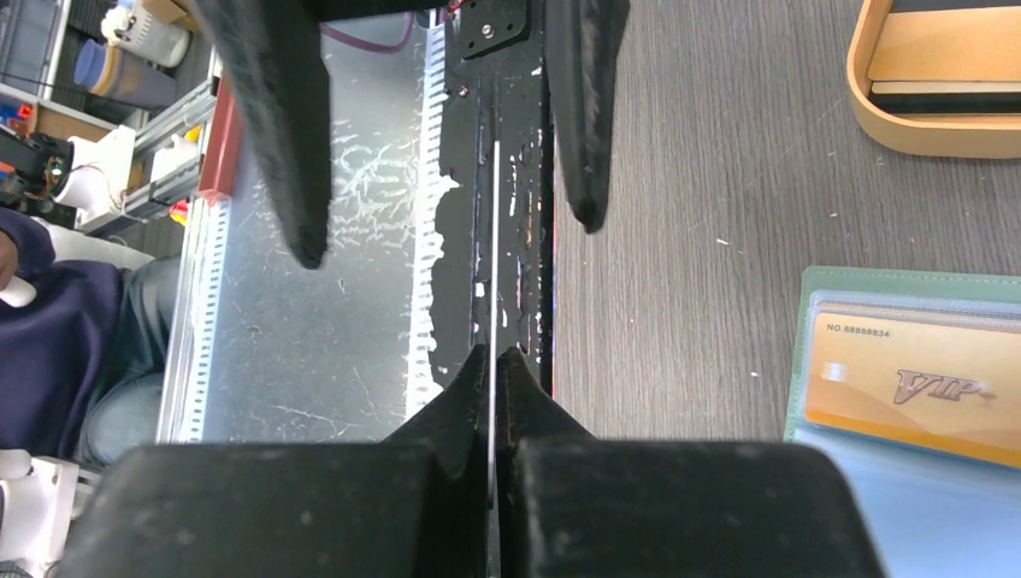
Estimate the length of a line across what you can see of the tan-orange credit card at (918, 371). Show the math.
Physical span: about 5.3 cm
Edges: (911, 443), (923, 323)
Span in the image = sqrt((923 - 911)^2 + (443 - 323)^2) = 121 px
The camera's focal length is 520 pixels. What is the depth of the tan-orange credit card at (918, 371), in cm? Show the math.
Distance from the camera = focal length * physical span / span in the image = 520 * 5.3 / 121 = 22.8 cm
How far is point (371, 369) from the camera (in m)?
0.46
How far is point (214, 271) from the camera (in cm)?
65.5
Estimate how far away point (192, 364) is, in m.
0.65
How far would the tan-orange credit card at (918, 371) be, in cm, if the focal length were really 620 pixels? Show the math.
Distance from the camera = focal length * physical span / span in the image = 620 * 5.3 / 121 = 27.2 cm
